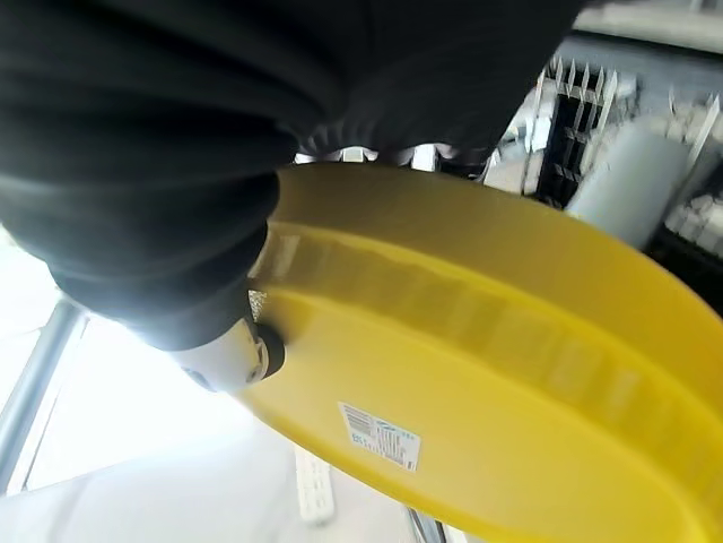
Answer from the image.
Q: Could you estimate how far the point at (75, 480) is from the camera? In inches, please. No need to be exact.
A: 36 inches.
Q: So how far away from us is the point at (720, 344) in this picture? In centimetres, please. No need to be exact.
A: 8 centimetres.
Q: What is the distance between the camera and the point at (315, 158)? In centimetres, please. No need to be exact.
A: 11 centimetres.
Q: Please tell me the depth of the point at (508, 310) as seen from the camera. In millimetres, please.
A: 72 millimetres.
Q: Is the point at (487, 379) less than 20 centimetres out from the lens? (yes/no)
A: Yes.
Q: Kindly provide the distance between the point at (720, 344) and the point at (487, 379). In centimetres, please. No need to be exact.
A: 6 centimetres.
